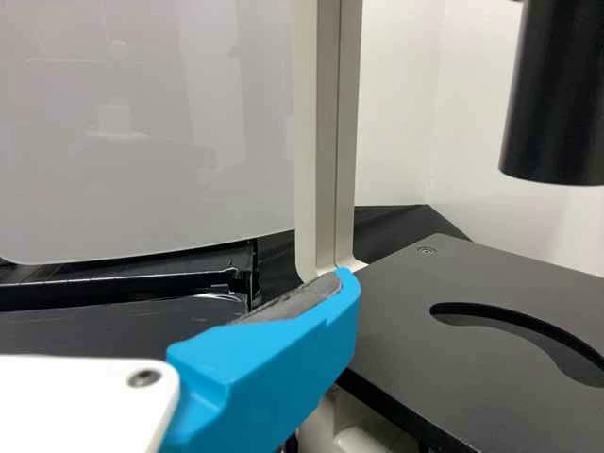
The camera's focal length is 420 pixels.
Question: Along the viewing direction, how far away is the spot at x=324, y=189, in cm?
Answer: 28.2cm

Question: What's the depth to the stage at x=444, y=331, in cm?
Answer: 20.6cm

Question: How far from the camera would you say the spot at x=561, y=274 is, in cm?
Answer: 25.7cm

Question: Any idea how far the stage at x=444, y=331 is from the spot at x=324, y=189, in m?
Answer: 0.120m

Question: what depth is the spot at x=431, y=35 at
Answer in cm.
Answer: 93.8cm

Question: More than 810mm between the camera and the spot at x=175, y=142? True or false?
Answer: False

